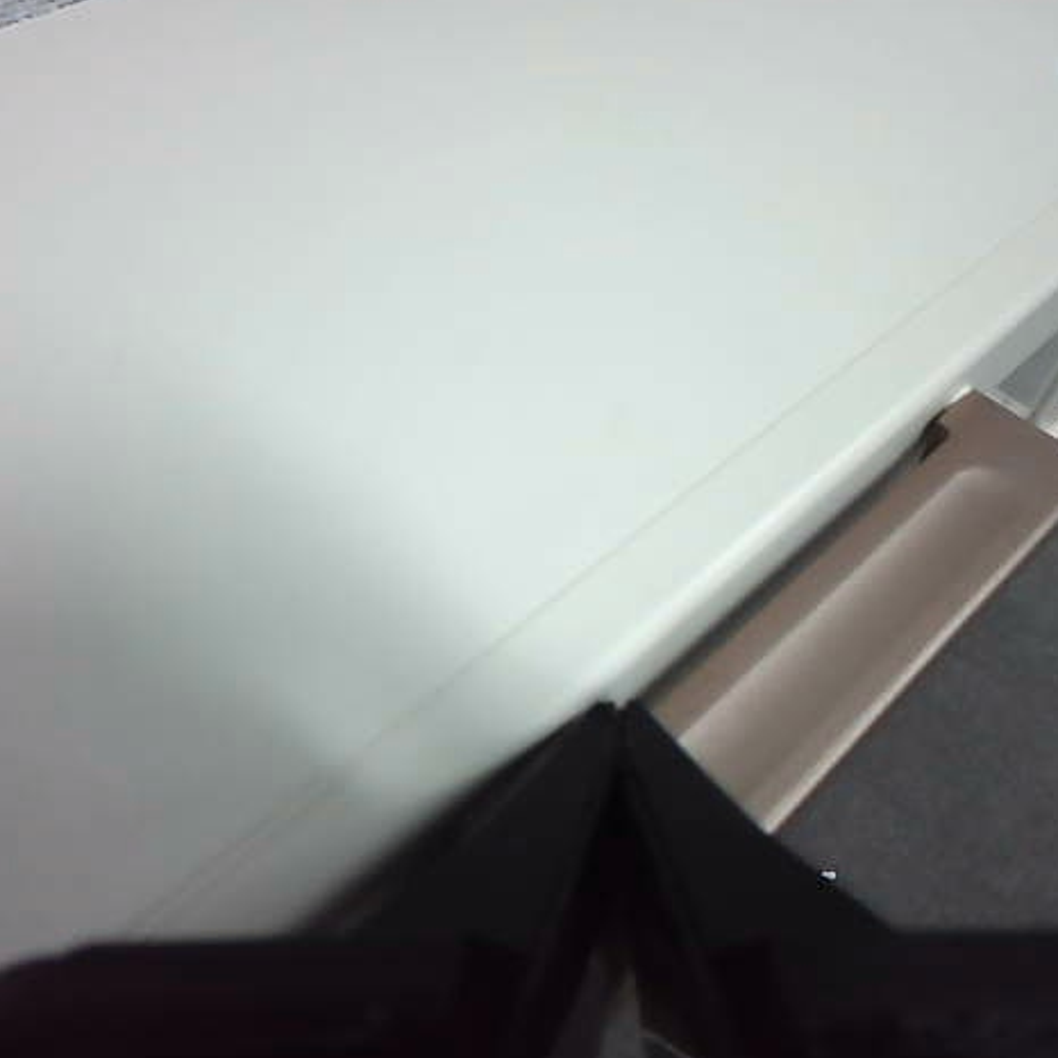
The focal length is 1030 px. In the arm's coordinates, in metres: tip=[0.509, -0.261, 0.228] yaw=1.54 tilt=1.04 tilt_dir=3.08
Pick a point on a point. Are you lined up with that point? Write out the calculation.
Point: at (618, 714)
Where the gripper would land if lowered straight down: (624, 777)
Offset right in the picture ≈ -0.001 m
Offset up in the picture ≈ 0.008 m
Picture right, in the arm's axes = (cos(yaw), sin(yaw)) = (cos(1.54), sin(1.54)) = (0.031, 1.000)
Picture up, in the arm's axes = (-sin(yaw), cos(yaw)) = (-1.000, 0.031)
Move = offset right × picture right + offset up × picture up = -0.001 × (0.031, 1.000) + 0.008 × (-1.000, 0.031) = (-0.008, -0.001) m
Goal = tip + move = (0.509, -0.261) + (-0.008, -0.001) = (0.501, -0.262) m
Length of the move = √((-0.008)² + (-0.001)²) = 0.008 m
Lined up (within 0.02 m)? 0.008 < 0.02, so yes
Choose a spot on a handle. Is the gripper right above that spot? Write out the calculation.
Handle: at (870, 618)
Where the gripper would land if lowered straight down: (624, 777)
Offset right in the picture ≈ 0.038 m
Offset up in the picture ≈ 0.033 m
Picture right, in the arm's axes = (cos(yaw), sin(yaw)) = (cos(1.54), sin(1.54)) = (0.031, 1.000)
Picture up, in the arm's axes = (-sin(yaw), cos(yaw)) = (-1.000, 0.031)
Move = offset right × picture right + offset up × picture up = 0.038 × (0.031, 1.000) + 0.033 × (-1.000, 0.031) = (-0.032, 0.039) m
Goal = tip + move = (0.509, -0.261) + (-0.032, 0.039) = (0.477, -0.222) m
Length of the move = √((-0.032)² + 0.039²) = 0.050 m
Lined up (within 0.02 m)? 0.050 ≥ 0.02, so no
